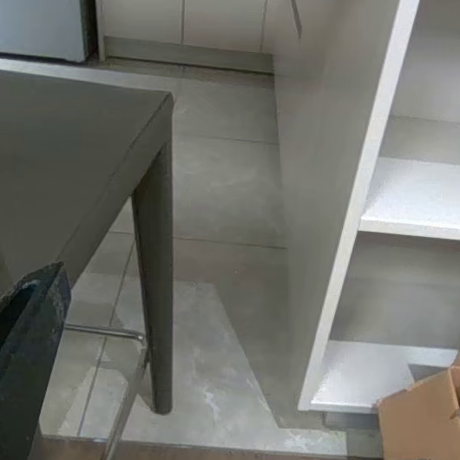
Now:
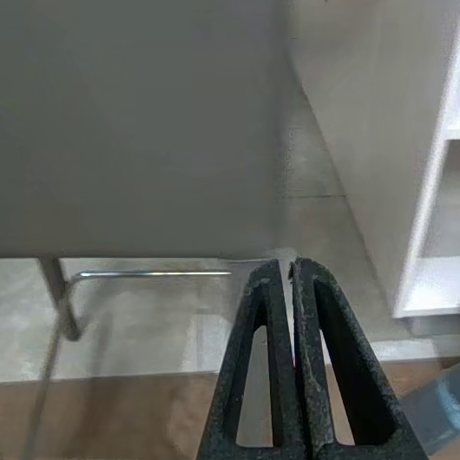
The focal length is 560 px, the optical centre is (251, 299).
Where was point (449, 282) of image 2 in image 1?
[367, 376]
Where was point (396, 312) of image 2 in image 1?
[300, 404]
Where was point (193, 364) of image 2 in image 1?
[73, 427]
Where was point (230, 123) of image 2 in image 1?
out of view
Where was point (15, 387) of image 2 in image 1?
out of view
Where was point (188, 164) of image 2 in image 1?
out of view
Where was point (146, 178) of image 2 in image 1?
out of view
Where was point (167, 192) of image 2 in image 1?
out of view
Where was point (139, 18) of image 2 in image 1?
out of view
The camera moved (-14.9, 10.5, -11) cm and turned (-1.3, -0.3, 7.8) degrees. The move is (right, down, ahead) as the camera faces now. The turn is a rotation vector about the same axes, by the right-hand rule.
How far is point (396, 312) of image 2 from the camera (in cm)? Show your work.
Match in image 1: (300, 404)
Lens distortion: small
Without the rotation = (300, 404) rotated by (1.3, 0.3, -7.8) degrees = (316, 383)
Shift in x = 316 - 396 = -80 px
Pixels from centre = 316 - 251 = 65 px
Depth = (focal length * move right - pixels from centre * move ahead) / shift = (560 * (-14.9) - 65 * (-11)) / (-80) = (-8344 - (-715)) / (-80) = -7629 / (-80) = 95.4 cm
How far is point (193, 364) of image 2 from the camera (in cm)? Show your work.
Match in image 1: (73, 427)
Lens distortion: small
Without the rotation = (73, 427) rotated by (1.3, 0.3, -7.8) degrees = (95, 436)
Shift in x = 95 - 193 = -98 px
Pixels from centre = 95 - 251 = -156 px
Depth = (focal length * move right - pixels from centre * move ahead) / shift = (560 * (-14.9) - (-156) * (-11)) / (-98) = (-8344 - 1716) / (-98) = -10060 / (-98) = 102.7 cm
